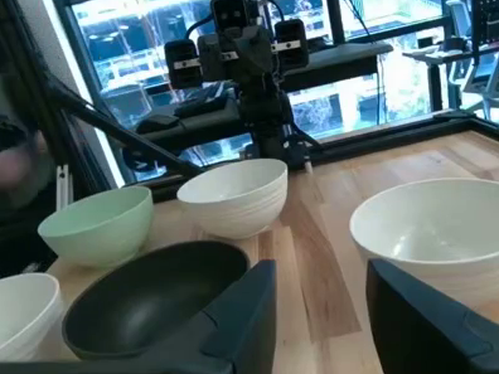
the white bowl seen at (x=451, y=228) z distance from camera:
403 millimetres
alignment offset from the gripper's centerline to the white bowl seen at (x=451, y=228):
Right: 152 millimetres, down: 105 millimetres
